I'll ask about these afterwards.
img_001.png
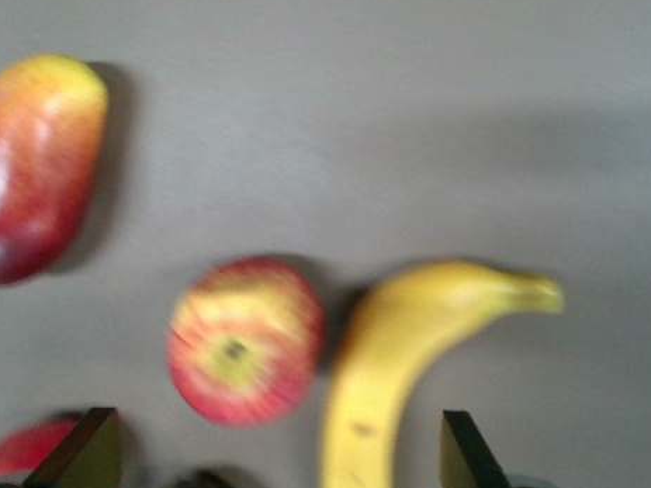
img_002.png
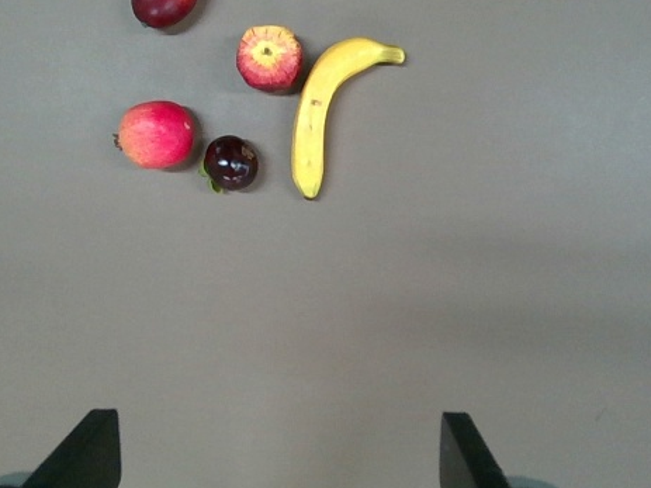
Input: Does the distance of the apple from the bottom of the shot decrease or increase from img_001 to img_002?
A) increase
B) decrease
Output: A
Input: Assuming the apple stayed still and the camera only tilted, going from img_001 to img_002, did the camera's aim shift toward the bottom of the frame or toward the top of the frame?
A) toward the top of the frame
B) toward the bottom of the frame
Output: B
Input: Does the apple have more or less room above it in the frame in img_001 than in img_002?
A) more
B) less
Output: A
